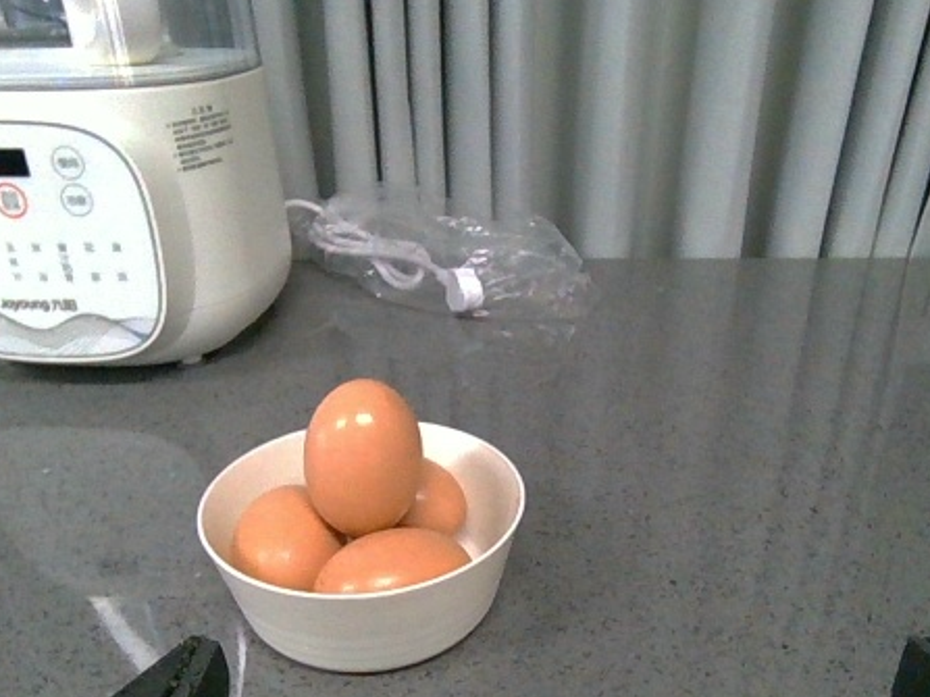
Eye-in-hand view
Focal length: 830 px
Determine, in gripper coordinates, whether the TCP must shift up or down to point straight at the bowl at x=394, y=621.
Move down.

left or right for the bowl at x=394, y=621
Left, I think.

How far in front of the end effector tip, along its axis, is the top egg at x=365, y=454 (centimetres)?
16.9 cm.

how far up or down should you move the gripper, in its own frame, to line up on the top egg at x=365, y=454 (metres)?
Move the gripper 0.064 m down.

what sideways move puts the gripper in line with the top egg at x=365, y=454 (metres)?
Maybe 0.046 m to the left.

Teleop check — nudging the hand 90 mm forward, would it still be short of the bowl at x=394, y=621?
yes

